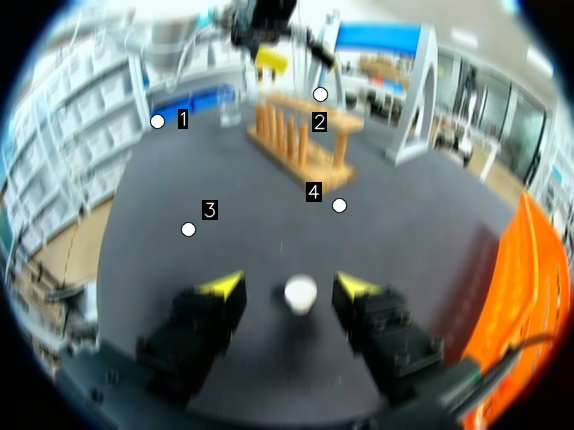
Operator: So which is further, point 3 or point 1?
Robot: point 1
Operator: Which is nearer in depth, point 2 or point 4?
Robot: point 4
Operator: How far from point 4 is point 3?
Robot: 172 millimetres
